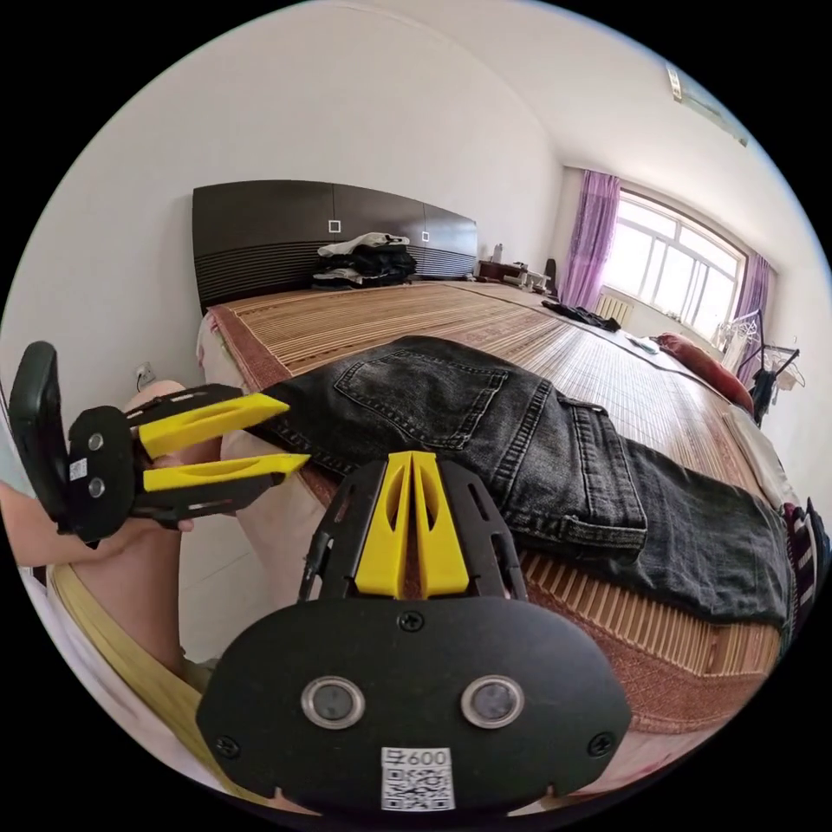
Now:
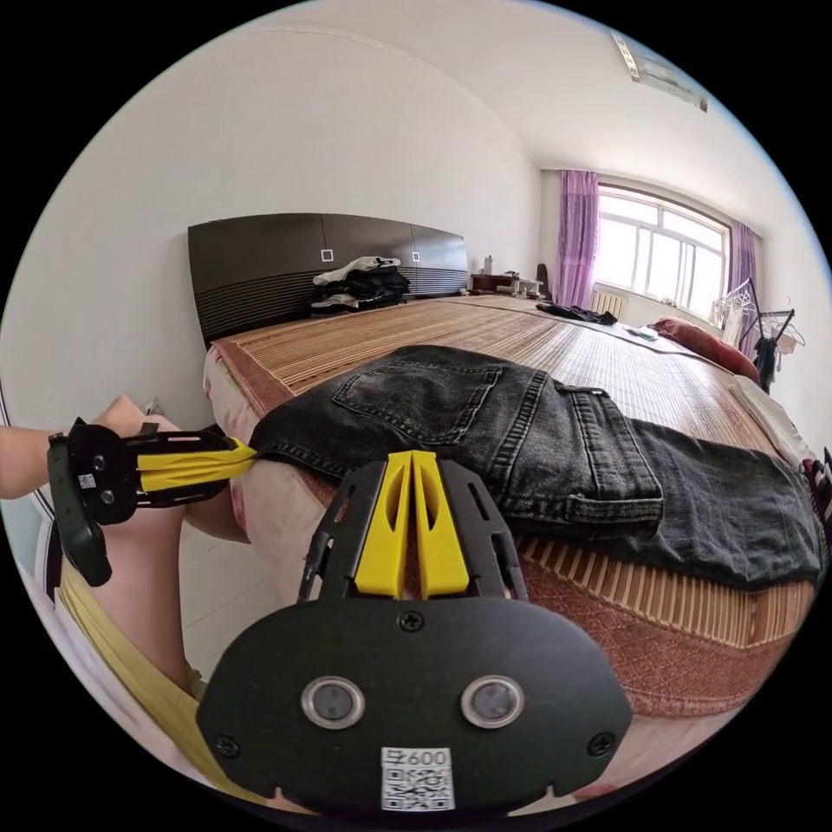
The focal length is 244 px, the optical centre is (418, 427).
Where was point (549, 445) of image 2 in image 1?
[548, 463]
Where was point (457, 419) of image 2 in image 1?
[460, 422]
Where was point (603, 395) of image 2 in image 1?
[602, 413]
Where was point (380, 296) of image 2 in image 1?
[386, 274]
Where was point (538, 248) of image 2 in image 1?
[550, 242]
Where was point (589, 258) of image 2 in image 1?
[600, 260]
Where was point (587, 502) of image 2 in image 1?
[580, 524]
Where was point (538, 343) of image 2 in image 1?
[541, 344]
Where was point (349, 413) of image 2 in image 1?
[351, 405]
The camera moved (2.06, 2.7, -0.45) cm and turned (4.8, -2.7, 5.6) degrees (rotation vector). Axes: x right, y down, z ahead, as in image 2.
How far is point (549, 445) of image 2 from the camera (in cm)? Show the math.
In image 1: (548, 463)
Lens distortion: too large to triangulate
Depth ≈ 26.0 cm
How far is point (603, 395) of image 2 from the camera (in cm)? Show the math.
In image 1: (602, 413)
Lens distortion: too large to triangulate
Depth ≈ 33.9 cm
